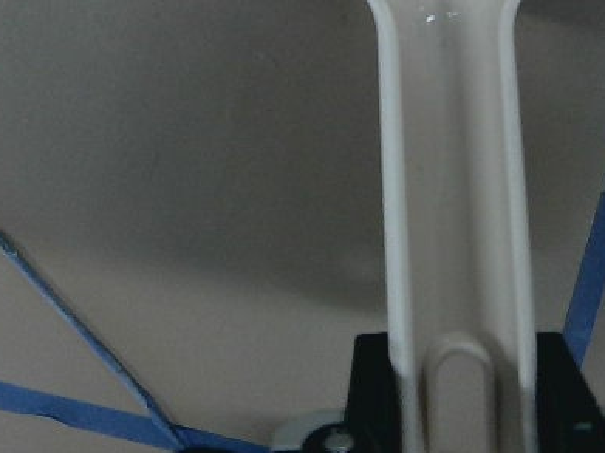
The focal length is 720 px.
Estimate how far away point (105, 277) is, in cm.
24.4
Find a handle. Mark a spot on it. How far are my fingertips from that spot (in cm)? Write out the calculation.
Where the fingertips would meet: pixel (459, 383), depth ≈ 16.0 cm
Handle: pixel (452, 150), depth ≈ 15.7 cm
Forward = object depth − fingertip depth = 15.7 − 16.0 = -0.3 cm
Right of the fingertips ≈ -0.2 cm
Down from the fingertips ≈ -5.2 cm
Straight-line distance = √(forward² + right² + down²) = √((-0.3)² + (-0.2)² + (-5.2)²) = 5.2 cm
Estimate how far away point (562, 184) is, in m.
0.24
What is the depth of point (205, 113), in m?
0.24
